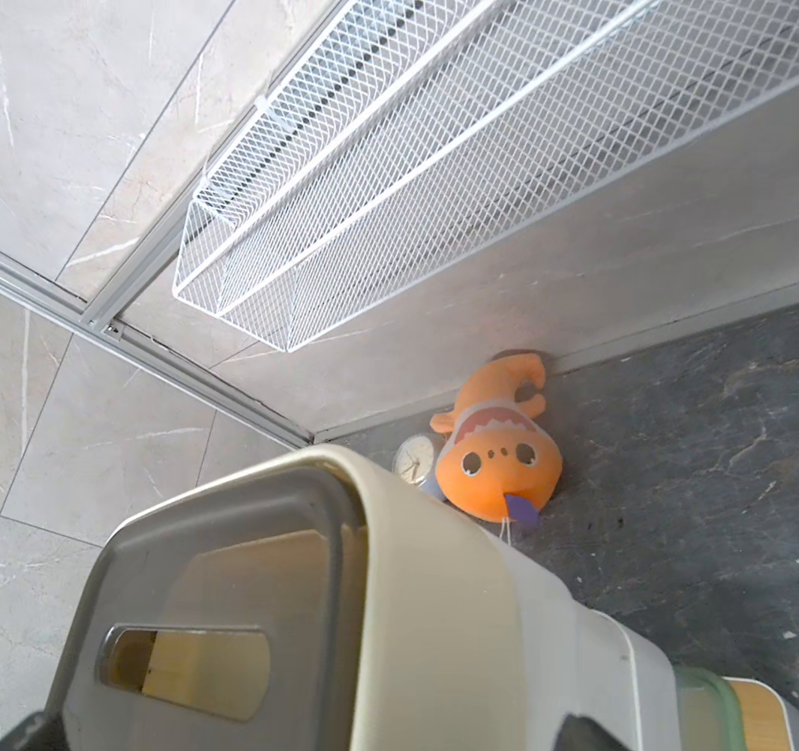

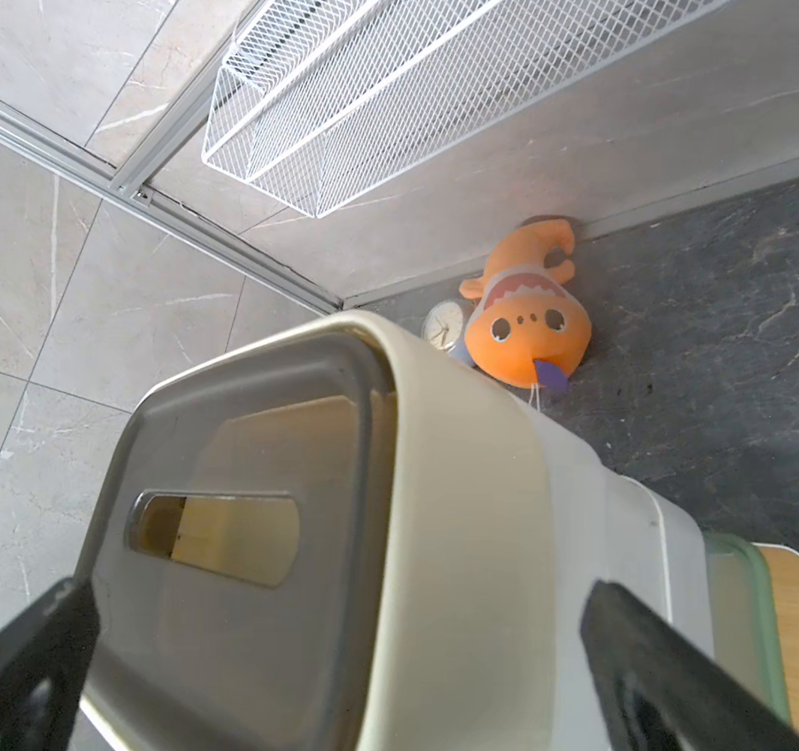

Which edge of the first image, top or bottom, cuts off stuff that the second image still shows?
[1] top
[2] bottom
2
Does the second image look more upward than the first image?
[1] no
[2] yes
1
